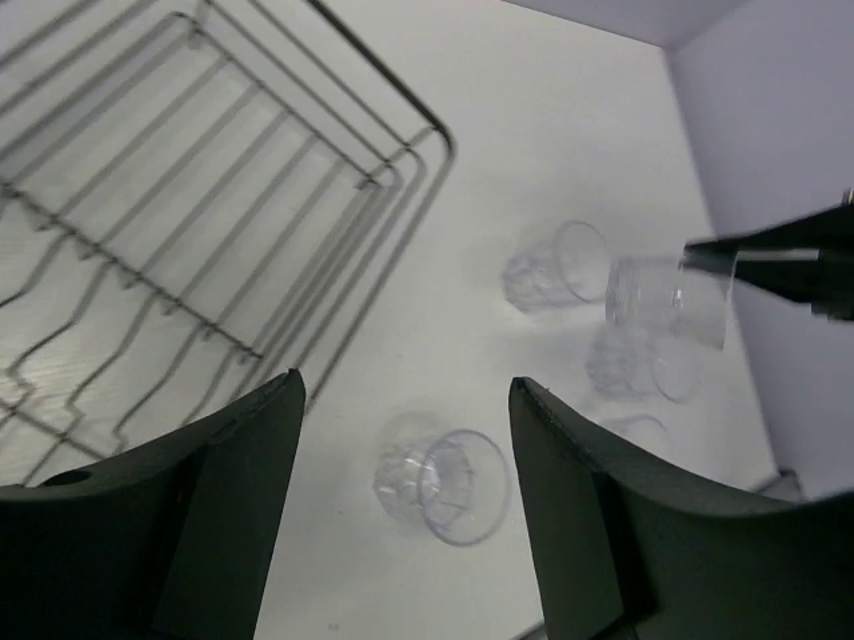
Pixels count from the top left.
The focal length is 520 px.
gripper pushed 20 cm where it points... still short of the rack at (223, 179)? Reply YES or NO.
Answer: YES.
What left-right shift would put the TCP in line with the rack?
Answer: 16.0 cm left.
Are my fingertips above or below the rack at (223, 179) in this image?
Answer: Below.
